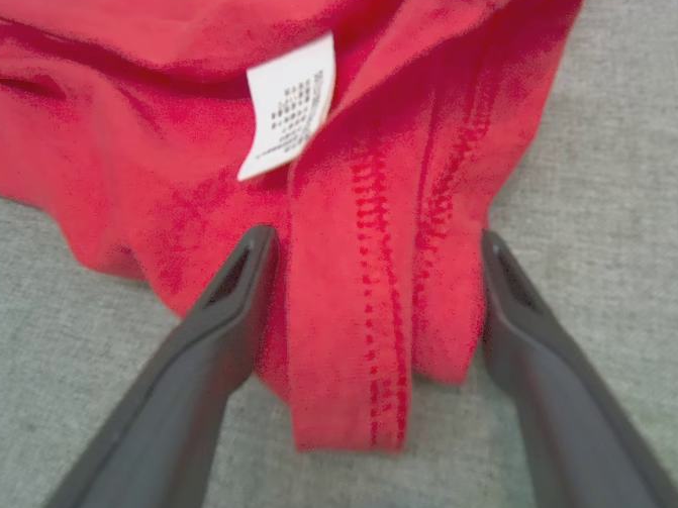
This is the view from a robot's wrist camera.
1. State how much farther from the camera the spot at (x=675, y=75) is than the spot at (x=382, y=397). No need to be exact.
3 centimeters
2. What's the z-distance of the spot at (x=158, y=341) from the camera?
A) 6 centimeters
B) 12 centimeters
B
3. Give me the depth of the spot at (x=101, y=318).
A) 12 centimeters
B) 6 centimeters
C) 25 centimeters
A
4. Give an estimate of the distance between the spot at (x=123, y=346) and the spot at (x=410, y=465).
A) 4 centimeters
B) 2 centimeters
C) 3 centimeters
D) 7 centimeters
D
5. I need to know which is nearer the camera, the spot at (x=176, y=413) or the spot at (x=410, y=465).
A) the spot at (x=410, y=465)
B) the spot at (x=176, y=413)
B
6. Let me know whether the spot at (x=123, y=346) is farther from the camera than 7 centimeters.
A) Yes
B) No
A
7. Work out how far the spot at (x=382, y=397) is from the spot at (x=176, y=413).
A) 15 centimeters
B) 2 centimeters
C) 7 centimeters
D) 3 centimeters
D
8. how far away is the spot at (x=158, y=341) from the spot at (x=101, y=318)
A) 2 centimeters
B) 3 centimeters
A
